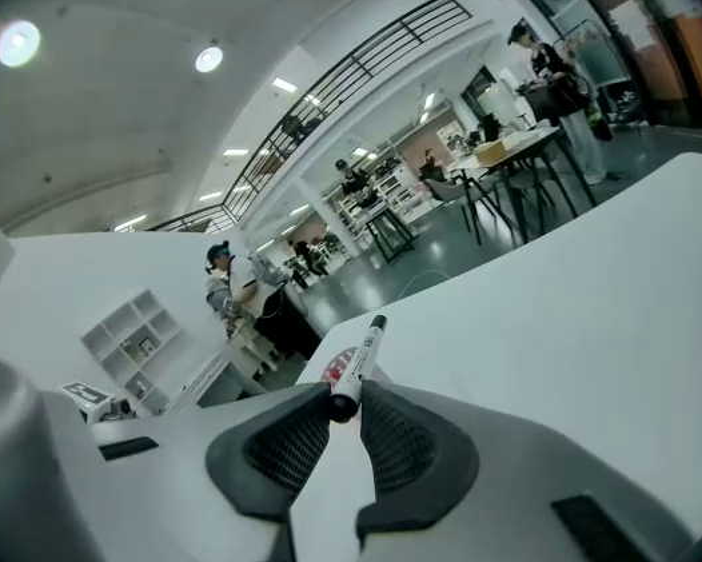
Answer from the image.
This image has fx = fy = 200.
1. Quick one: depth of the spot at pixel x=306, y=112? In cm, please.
Approx. 385 cm.
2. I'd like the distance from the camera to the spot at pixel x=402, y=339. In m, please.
Approx. 0.39 m.
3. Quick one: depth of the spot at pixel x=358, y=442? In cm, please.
Approx. 25 cm.
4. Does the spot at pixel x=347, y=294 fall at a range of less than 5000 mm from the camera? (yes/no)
Yes.
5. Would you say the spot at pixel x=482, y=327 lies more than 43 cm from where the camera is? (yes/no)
No.
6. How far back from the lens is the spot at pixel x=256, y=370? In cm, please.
Approx. 259 cm.
